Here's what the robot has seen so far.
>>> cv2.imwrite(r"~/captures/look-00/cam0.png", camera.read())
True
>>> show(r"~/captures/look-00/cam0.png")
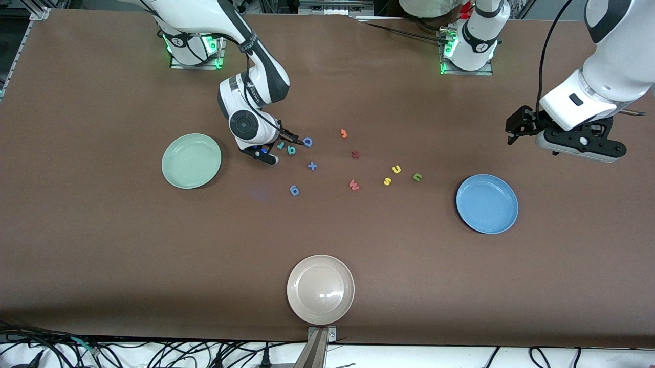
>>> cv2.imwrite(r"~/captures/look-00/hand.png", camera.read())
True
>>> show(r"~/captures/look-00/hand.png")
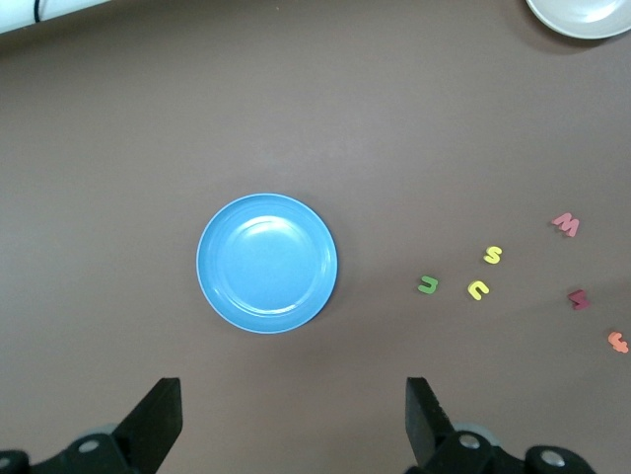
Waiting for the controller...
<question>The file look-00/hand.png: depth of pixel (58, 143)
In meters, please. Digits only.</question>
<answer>0.558</answer>
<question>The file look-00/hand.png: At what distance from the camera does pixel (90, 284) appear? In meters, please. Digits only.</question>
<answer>0.573</answer>
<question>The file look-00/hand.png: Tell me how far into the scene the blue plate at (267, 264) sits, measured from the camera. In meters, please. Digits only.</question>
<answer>0.553</answer>
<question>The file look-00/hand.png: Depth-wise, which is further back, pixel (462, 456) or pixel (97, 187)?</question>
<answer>pixel (97, 187)</answer>
